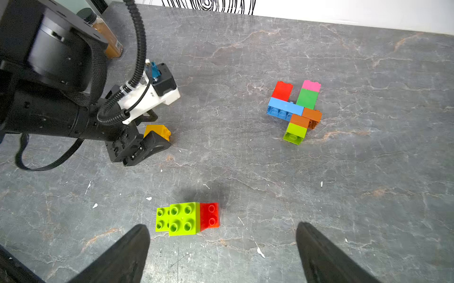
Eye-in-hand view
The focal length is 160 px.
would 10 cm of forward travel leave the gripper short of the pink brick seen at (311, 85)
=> Yes
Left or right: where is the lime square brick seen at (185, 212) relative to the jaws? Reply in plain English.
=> For alignment with the lime square brick seen at (185, 212), the direction of travel is left.
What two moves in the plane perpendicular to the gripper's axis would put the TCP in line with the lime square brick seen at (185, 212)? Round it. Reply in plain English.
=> To center the lime square brick seen at (185, 212) on the tool axis, the gripper moves 2 in left and 4 in down.
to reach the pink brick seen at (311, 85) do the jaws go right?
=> Yes
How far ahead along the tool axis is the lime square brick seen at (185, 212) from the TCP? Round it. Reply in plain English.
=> Depth-wise, along the approach, the lime square brick seen at (185, 212) lies in front of the fingers by 4 in.
